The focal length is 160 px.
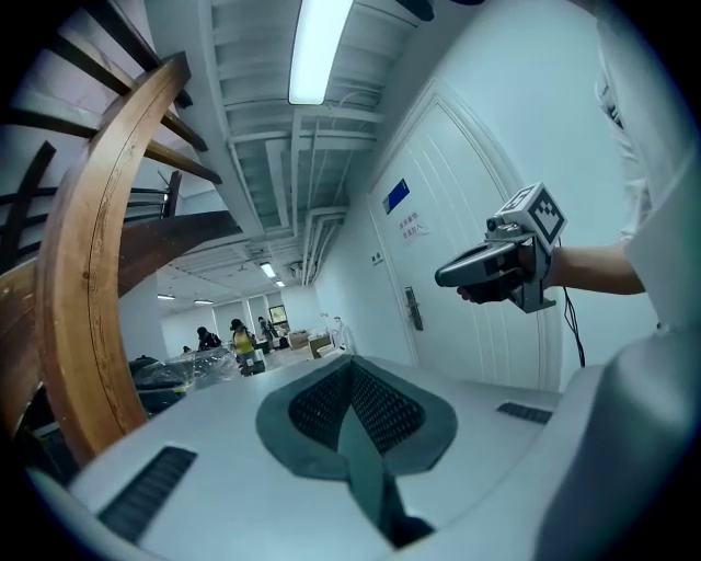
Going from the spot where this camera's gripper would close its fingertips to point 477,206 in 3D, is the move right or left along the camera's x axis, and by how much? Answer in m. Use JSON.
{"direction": "right", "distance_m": 0.575}

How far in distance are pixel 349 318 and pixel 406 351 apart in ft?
5.640

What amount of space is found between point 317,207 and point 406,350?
1.868m

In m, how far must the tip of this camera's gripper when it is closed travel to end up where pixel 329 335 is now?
4.542

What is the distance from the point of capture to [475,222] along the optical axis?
64.3 cm

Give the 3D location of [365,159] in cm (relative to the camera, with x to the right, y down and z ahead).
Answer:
(14.1, -109.9, 134.7)

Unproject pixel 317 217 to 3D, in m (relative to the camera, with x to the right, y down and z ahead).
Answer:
(-0.432, -0.775, 2.058)

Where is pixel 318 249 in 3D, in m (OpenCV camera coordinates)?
(-0.637, -0.547, 3.213)

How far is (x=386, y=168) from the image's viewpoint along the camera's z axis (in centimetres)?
111.9

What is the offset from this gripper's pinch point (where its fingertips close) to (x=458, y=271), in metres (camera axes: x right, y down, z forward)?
(0.122, -0.060, 0.067)

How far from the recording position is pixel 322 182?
1.785 meters

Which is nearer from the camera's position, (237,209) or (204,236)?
(204,236)

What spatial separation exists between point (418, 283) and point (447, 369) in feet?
2.170

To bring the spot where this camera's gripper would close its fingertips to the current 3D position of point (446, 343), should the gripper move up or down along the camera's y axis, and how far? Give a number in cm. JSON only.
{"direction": "down", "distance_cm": 39.2}

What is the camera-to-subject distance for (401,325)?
57.35 inches

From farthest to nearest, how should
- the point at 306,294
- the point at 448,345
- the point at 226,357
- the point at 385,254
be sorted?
the point at 306,294, the point at 385,254, the point at 448,345, the point at 226,357

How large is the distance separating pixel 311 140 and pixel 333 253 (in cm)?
217.7

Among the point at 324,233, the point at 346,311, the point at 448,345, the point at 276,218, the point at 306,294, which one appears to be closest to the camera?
the point at 448,345

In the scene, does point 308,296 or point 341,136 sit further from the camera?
point 308,296

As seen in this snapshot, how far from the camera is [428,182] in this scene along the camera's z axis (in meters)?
0.822

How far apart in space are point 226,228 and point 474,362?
2.222 metres

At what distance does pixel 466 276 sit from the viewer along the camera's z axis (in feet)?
0.567

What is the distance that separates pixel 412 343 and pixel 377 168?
1510 millimetres

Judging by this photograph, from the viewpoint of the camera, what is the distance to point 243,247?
8.628 ft

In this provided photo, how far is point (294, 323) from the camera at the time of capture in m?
4.771

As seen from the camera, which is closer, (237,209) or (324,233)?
(237,209)

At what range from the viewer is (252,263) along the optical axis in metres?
3.199
